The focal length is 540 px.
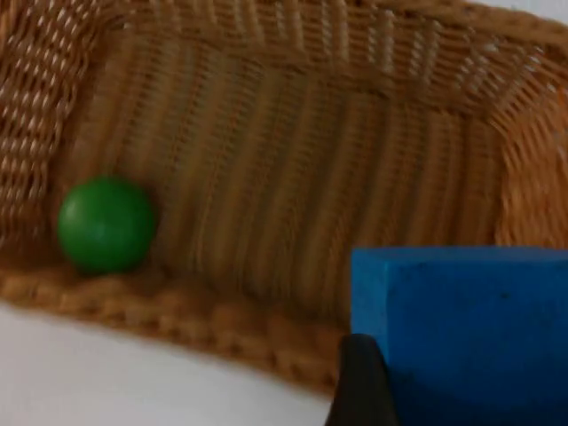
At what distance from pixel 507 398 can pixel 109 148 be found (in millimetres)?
234

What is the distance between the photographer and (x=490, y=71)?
26.9cm

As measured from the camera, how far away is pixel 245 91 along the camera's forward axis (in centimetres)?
28.9

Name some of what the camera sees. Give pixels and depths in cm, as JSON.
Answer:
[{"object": "green ball", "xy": [106, 224], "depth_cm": 23.4}]

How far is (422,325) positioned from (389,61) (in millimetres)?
207

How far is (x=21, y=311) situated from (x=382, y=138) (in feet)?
0.620

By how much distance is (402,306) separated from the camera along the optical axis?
101 mm

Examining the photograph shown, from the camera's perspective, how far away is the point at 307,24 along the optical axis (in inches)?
10.73

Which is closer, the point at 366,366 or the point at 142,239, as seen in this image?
the point at 366,366

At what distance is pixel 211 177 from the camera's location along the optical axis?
0.911 feet

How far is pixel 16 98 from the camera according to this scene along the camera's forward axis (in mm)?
259

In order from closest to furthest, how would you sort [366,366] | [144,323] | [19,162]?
[366,366] < [144,323] < [19,162]

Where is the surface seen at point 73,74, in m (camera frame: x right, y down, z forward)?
(-0.109, -0.081, 0.285)

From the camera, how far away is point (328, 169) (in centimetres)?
28.0

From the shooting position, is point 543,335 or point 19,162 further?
point 19,162

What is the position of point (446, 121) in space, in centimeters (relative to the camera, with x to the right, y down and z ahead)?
(8.7, -5.7, 29.0)

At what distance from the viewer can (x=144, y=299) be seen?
0.736 feet

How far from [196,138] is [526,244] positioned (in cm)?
17.1
